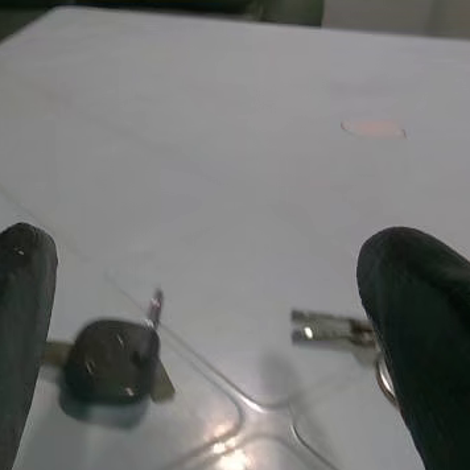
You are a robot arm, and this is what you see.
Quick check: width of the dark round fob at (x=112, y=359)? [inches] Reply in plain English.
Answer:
Measured across, the dark round fob at (x=112, y=359) comes to 1.3 inches.
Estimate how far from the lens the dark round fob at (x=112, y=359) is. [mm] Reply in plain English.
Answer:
Seen from the camera, the dark round fob at (x=112, y=359) lies at a depth of 192 millimetres.
